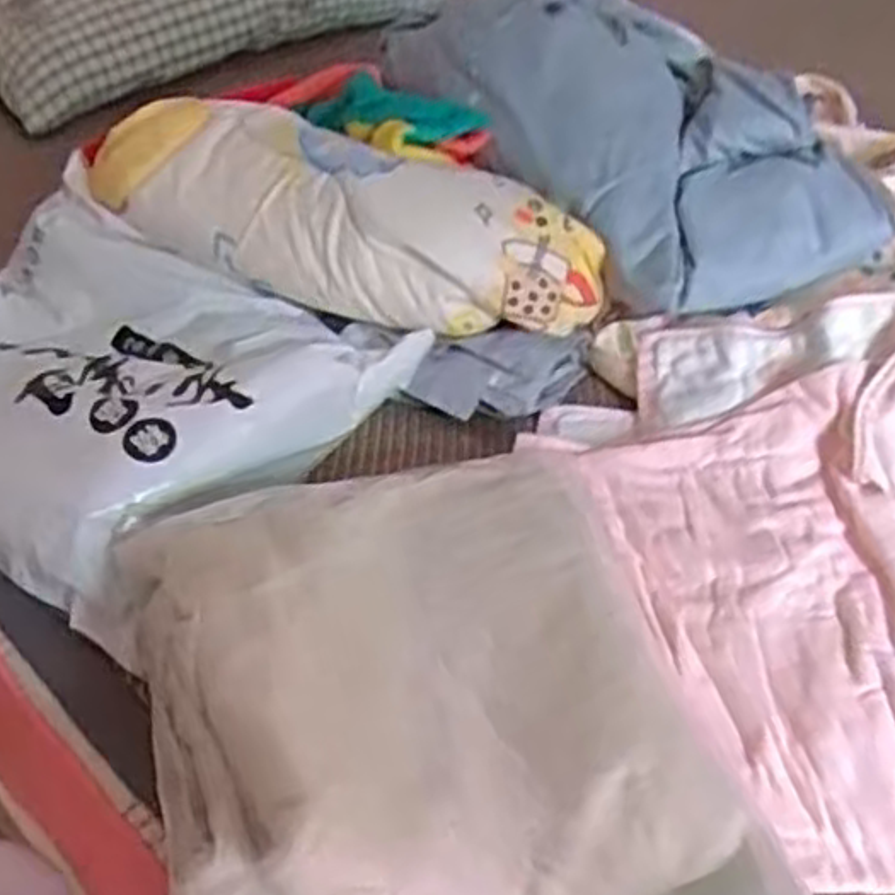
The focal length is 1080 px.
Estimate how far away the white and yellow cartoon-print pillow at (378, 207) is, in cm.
81.1
